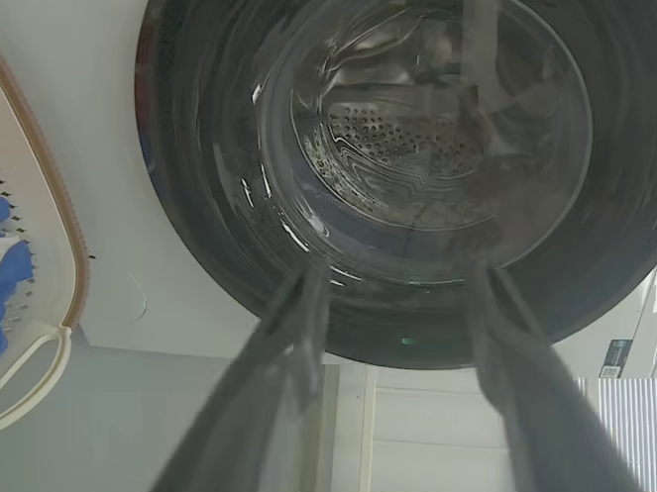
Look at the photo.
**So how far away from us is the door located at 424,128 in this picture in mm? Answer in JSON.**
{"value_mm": 488}

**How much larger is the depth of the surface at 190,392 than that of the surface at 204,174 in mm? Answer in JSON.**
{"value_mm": 574}

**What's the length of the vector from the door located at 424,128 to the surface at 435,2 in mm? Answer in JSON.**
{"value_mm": 123}

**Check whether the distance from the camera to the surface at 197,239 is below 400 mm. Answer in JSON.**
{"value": false}

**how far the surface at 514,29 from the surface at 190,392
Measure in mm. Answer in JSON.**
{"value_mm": 929}

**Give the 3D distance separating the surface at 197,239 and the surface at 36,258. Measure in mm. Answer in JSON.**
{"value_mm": 159}

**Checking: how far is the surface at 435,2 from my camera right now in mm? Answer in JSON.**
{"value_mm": 406}

